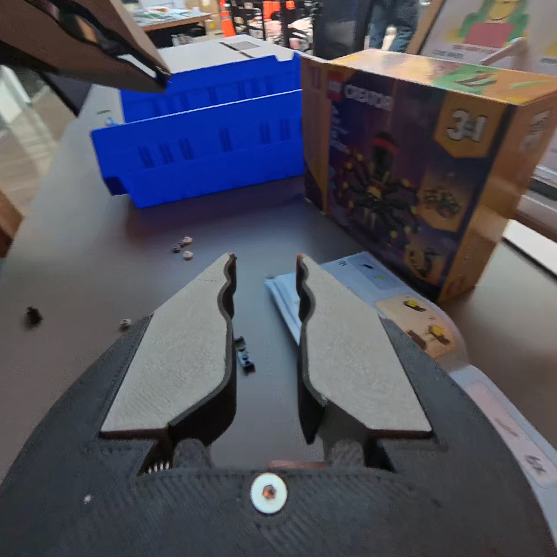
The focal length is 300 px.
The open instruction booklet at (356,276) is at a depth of 25.8 centimetres.
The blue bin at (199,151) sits 35.2 centimetres from the camera.
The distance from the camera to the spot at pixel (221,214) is 36.2 centimetres.
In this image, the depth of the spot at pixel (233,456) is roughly 17.4 centimetres.
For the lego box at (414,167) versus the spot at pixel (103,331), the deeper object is the spot at pixel (103,331).
